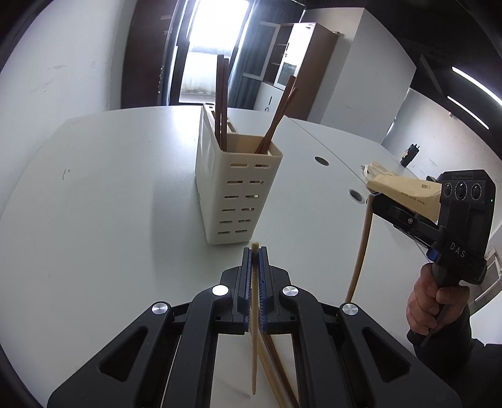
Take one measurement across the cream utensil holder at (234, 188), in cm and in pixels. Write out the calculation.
Actual size ≈ 15.6 cm
Edge pixels: (230, 243), (241, 133)
Size in the image = √((241 - 230)² + (243 - 133)²) = 111 px
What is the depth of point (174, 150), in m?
0.44
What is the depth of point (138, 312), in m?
0.17
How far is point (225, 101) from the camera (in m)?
0.19
